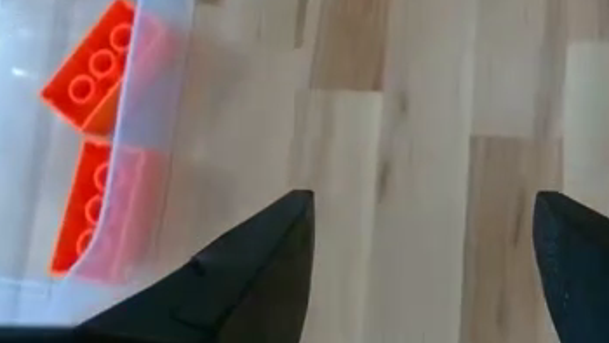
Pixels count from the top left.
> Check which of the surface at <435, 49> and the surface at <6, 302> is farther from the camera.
surface at <6, 302>
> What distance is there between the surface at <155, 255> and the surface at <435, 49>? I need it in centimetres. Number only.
17.0
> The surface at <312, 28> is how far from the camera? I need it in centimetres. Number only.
28.4
